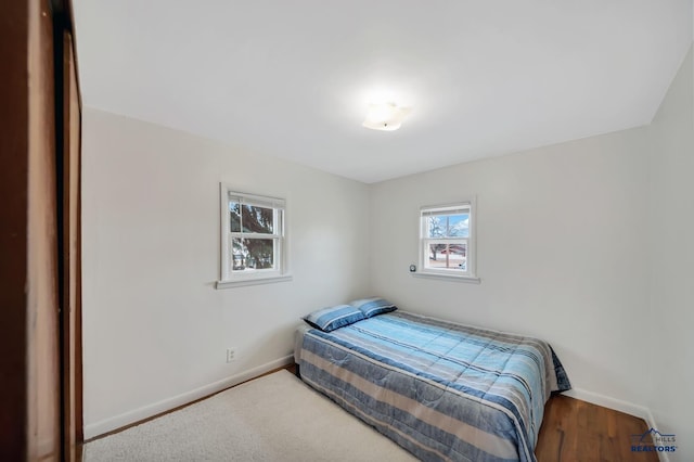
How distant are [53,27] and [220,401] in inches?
98.5

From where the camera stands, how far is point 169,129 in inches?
85.8

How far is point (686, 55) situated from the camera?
4.34ft

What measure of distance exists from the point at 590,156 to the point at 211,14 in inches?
116

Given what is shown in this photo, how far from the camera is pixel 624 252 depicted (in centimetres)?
217

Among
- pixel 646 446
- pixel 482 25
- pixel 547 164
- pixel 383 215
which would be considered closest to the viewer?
pixel 482 25

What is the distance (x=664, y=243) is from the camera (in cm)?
177

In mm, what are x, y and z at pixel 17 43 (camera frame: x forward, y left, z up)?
(408, 506, 287)

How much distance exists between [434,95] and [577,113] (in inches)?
43.9

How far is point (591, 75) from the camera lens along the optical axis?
58.6 inches

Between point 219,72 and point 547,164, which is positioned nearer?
point 219,72

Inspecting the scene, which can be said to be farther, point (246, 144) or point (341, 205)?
point (341, 205)

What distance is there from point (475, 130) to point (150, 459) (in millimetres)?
3267

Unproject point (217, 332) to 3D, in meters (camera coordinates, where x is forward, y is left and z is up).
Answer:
(2.41, 1.18, -0.92)

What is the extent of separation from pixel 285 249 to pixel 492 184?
235 centimetres

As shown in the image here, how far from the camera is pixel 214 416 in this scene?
2.04 meters

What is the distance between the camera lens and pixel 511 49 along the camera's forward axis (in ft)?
4.26

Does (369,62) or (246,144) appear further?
(246,144)

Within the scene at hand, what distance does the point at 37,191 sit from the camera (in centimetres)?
51

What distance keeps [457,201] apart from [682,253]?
178 cm

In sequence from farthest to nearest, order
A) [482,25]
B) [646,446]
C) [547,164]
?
[547,164], [646,446], [482,25]

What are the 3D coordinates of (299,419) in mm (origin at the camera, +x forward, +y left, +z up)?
(2051, 364, -1451)

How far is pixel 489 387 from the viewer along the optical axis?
1.70m
